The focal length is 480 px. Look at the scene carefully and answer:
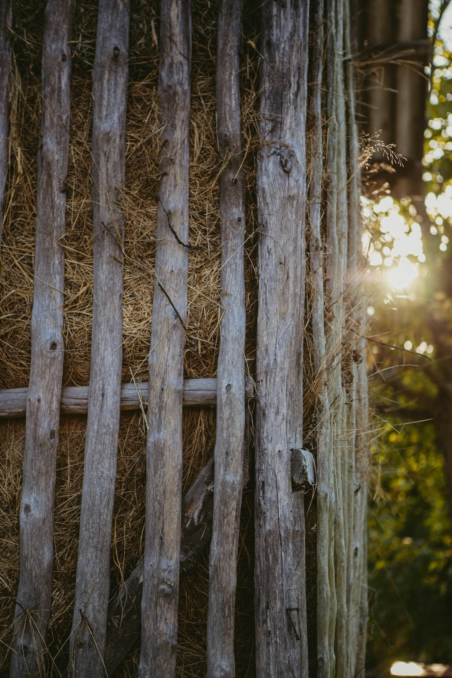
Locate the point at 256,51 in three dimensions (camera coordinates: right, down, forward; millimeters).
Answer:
(182, -1706, 2855)

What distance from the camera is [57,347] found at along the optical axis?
2.67 meters

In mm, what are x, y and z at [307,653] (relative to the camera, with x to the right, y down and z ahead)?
(408, 1576, 2416)

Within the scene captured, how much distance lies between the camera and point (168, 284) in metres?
2.67

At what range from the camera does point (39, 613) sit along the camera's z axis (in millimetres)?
2510

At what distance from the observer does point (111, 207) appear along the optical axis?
8.99 ft

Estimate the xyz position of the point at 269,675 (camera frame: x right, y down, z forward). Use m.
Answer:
(0.22, 1.66, 2.38)

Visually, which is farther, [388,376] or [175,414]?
[388,376]

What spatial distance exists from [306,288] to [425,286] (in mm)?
3967

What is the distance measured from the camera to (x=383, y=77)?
4441 mm

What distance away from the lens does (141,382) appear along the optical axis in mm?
2648

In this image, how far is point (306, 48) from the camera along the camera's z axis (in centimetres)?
287

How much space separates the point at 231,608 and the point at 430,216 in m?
5.85

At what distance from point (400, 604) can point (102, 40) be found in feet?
27.2

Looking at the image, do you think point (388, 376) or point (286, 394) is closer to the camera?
point (286, 394)

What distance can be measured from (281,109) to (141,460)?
2135 millimetres

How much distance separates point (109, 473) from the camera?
255 centimetres

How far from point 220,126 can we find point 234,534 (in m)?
2.25

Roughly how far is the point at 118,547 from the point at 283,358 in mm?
1329

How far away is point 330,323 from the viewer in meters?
2.84
